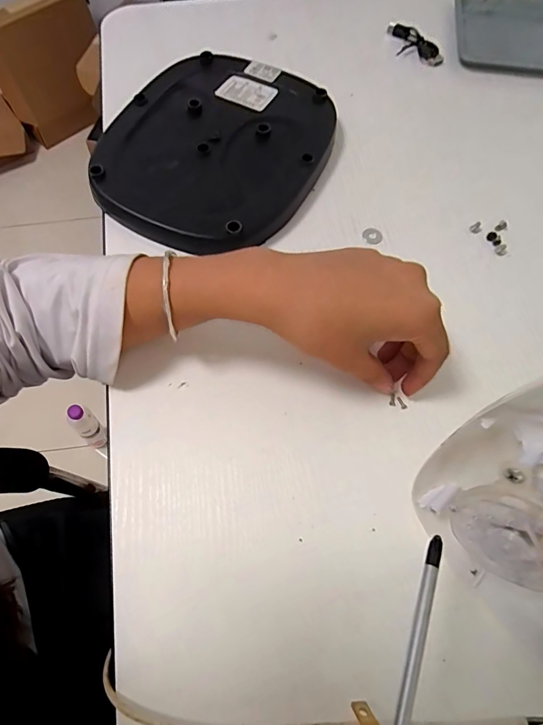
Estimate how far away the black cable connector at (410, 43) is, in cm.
41.5
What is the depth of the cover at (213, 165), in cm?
35.0
